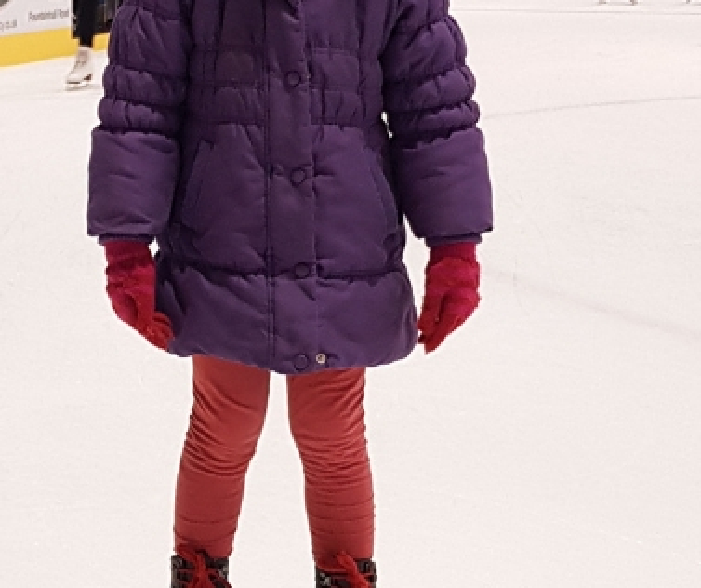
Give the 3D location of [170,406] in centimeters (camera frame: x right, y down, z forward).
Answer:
(-29, 18, 240)

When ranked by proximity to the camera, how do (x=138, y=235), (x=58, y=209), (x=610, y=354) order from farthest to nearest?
(x=58, y=209) → (x=610, y=354) → (x=138, y=235)

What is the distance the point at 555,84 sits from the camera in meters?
7.02

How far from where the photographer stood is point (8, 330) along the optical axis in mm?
2779

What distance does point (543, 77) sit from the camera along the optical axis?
7.35 meters

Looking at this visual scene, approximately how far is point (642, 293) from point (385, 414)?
1.01 meters

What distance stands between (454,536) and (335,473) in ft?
1.63

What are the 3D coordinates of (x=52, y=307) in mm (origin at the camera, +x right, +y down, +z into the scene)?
(-600, 29, 2971)

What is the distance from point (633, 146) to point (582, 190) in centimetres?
92

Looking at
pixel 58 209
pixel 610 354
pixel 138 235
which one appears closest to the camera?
pixel 138 235

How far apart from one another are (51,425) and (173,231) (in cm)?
97

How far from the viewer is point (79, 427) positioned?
2.28 m

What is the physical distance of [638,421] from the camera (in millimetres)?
2419

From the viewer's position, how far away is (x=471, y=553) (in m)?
1.90

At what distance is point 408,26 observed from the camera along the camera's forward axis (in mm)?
1366

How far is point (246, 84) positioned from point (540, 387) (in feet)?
4.33

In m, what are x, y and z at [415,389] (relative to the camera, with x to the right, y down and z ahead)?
(0.11, 0.16, 2.52)

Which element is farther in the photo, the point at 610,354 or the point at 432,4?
the point at 610,354

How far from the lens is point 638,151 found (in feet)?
16.6

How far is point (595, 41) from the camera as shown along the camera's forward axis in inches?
368

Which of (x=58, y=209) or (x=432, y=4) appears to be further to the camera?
(x=58, y=209)

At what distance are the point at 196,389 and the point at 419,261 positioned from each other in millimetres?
2058
